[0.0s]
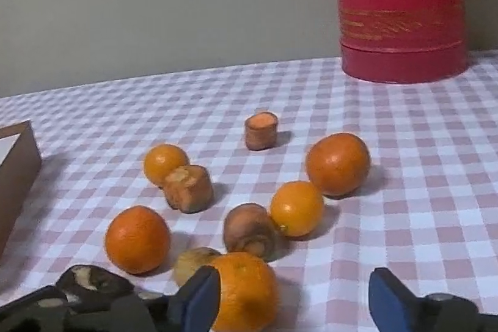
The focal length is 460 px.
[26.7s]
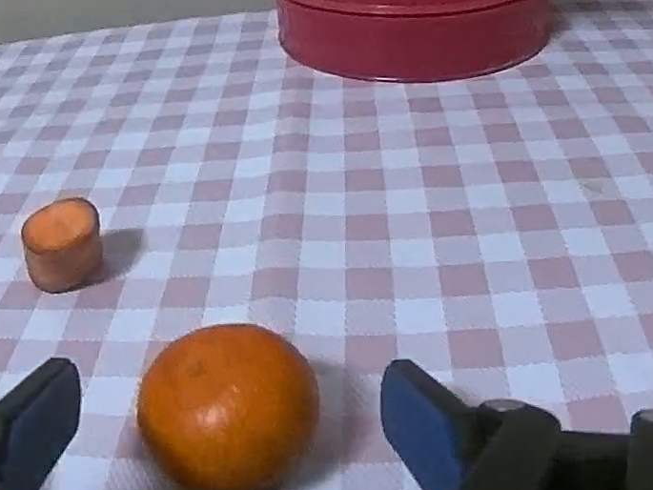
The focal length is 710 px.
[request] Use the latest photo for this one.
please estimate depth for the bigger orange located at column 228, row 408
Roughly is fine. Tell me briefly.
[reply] Depth: 0.14 m.
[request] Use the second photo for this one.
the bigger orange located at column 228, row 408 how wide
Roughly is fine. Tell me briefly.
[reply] Something like 0.04 m.
